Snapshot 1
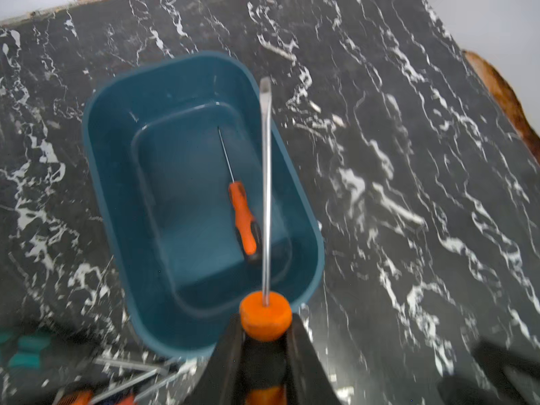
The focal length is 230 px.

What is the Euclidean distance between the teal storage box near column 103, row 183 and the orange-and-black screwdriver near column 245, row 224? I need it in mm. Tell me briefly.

I get 133 millimeters.

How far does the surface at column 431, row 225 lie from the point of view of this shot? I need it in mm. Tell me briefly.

I'd say 282 millimeters.

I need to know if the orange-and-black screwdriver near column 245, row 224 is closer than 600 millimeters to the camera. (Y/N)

Y

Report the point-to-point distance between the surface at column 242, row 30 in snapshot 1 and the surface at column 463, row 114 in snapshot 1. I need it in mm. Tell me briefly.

Straight line: 324 millimeters.

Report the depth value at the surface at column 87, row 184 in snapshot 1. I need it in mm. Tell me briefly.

Approximately 246 millimeters.

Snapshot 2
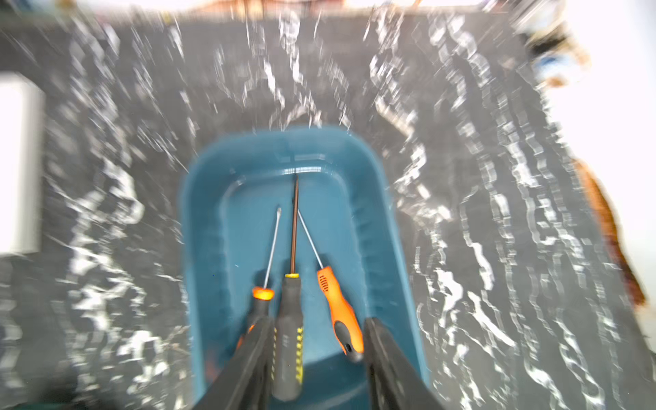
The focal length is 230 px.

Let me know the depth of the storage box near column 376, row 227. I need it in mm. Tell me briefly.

Maybe 220 millimeters.

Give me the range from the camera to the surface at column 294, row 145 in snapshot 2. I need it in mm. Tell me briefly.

It's about 221 millimeters away.

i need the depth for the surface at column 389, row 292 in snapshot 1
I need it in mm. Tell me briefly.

I'd estimate 262 millimeters.

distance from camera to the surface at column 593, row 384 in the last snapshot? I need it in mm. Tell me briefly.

I'd say 272 millimeters.

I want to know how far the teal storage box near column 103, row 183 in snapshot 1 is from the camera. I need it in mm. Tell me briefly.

I'd estimate 188 millimeters.

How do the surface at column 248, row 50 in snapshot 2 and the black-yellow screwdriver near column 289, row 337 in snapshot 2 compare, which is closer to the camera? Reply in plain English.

The black-yellow screwdriver near column 289, row 337 in snapshot 2, by the look of it.

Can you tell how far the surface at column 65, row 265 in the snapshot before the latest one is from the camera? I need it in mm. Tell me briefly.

Somewhere near 230 millimeters.

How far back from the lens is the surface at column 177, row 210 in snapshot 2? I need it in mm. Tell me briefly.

227 millimeters or so.

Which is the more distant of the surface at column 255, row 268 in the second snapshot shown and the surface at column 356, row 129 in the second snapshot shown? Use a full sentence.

The surface at column 356, row 129 in the second snapshot shown is the more distant one.

